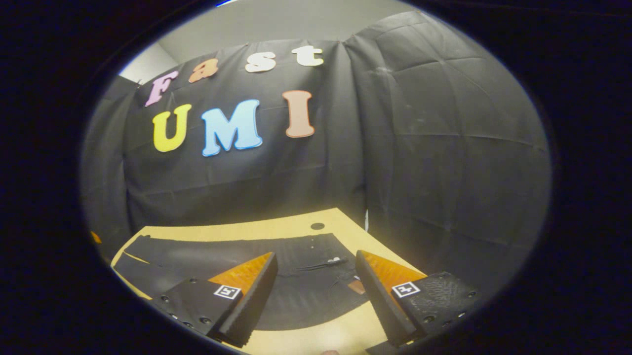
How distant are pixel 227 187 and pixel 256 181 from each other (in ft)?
0.522

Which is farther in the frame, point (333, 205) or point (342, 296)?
point (333, 205)

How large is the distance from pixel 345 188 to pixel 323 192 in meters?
0.136

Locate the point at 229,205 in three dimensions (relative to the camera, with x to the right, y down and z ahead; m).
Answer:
(-0.461, 0.143, 0.732)

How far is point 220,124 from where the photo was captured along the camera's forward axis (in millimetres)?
653

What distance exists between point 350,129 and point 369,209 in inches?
22.65

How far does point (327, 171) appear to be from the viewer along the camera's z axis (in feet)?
2.798

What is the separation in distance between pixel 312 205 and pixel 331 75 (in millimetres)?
893

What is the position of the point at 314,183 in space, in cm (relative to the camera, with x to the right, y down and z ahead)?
(-1.5, 1.4, 84.2)

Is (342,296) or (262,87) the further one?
(262,87)

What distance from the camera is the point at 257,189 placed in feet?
2.520

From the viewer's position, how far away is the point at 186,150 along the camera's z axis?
603mm

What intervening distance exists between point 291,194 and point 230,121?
0.546 m

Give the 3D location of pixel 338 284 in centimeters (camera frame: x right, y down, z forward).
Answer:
(4.8, 25.8, 27.7)

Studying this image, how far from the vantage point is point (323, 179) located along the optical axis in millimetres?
853

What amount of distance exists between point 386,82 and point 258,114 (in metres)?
0.697

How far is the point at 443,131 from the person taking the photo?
1.467 feet

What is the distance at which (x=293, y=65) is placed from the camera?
2.267 ft

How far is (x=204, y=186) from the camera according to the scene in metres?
0.669

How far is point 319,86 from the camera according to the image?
30.07 inches
